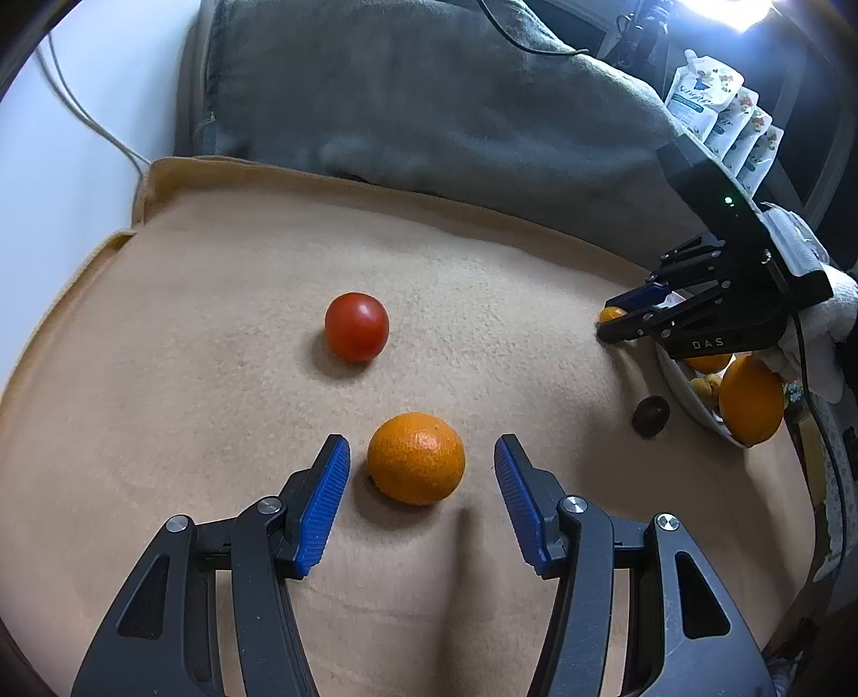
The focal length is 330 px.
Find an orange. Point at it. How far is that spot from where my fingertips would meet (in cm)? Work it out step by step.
Where the fingertips would meet: at (422, 442), depth ≈ 13.1 cm
Orange: at (416, 459), depth ≈ 10.5 cm
Forward = object depth − fingertip depth = 10.5 − 13.1 = -2.6 cm
Right of the fingertips ≈ -0.2 cm
Down from the fingertips ≈ -0.1 cm
Straight-line distance = √(forward² + right² + down²) = √((-2.6)² + (-0.2)² + (-0.1)²) = 2.6 cm
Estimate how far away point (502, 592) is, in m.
0.102
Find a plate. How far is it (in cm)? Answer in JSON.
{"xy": [692, 400], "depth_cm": 17.5}
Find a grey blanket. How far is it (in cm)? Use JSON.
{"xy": [429, 97], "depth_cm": 18.4}
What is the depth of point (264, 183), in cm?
21.0
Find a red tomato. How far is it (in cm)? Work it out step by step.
Position in the image: (357, 326)
Edges: (356, 292), (356, 364)
Apparent size = 364 − 292 = 72 px
Real size ≈ 3.3 cm
Depth = focal length × real size ÷ apparent size = 330 × 3.3 ÷ 72 = 15.1 cm
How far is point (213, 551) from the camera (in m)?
0.057
